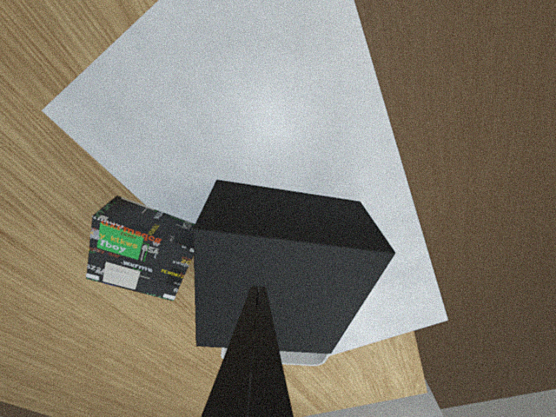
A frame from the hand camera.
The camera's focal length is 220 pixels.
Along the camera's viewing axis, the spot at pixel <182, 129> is 0.22 m out.
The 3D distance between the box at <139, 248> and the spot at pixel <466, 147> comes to 1.38 m.
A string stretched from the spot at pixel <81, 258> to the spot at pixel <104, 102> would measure 0.23 m.
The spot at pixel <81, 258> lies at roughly 0.31 m from the camera.
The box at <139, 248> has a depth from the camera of 0.24 m.
